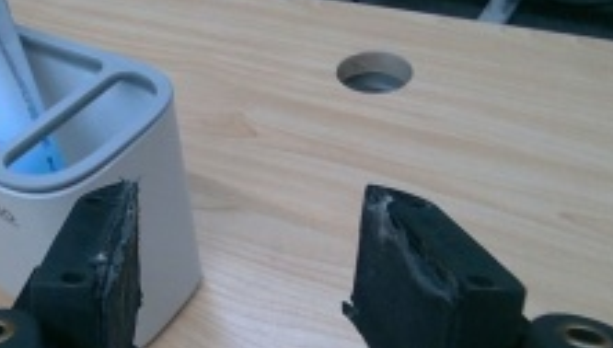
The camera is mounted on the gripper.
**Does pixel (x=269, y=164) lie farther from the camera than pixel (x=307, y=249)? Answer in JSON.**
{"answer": true}

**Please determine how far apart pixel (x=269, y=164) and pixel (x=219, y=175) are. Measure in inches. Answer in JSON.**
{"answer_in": 1.2}

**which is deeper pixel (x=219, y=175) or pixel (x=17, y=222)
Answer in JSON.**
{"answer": "pixel (x=219, y=175)"}

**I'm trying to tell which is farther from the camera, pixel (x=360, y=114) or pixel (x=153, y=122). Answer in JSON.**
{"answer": "pixel (x=360, y=114)"}

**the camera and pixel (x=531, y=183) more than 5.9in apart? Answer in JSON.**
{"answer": true}

